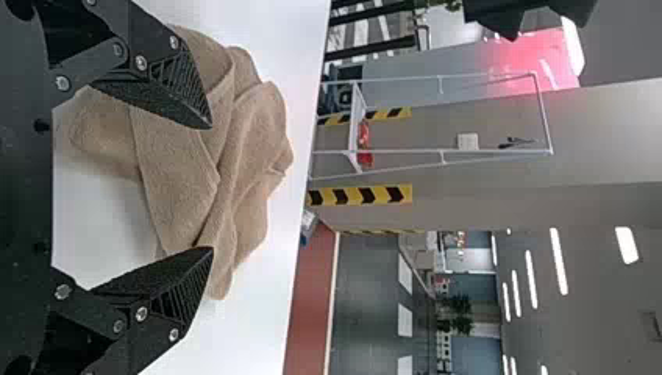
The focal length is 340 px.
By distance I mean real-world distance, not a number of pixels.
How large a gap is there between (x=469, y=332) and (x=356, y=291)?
10.646m

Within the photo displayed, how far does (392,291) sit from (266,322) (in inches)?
224.03

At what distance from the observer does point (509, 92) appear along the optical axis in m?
2.296

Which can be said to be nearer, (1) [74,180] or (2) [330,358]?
(1) [74,180]

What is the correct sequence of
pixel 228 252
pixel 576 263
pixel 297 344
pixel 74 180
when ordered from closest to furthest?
pixel 74 180 → pixel 228 252 → pixel 297 344 → pixel 576 263

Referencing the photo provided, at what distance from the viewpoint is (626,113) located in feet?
6.401

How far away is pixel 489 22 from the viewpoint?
1.950 metres

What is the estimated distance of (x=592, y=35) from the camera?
4189mm

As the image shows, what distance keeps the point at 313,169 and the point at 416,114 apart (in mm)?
841

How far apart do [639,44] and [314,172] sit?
337.9 cm

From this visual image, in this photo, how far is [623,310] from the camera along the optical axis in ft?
11.620

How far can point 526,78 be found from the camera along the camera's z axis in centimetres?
226.0

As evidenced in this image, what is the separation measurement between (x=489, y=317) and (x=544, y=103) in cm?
1250.6

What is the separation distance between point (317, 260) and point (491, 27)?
6.853ft

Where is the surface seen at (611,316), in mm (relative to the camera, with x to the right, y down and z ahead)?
(3131, 1484, 3824)

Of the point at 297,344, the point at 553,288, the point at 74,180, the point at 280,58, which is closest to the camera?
the point at 74,180

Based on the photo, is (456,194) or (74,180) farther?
(456,194)

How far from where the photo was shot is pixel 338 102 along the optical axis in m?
2.707

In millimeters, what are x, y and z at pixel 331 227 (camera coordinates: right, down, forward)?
(-38, 361, 2976)

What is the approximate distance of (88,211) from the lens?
0.246m

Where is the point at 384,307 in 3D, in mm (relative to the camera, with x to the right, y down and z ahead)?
(747, 1854, 5188)

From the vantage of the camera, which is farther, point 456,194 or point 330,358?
point 330,358

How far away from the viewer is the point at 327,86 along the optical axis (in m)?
2.729
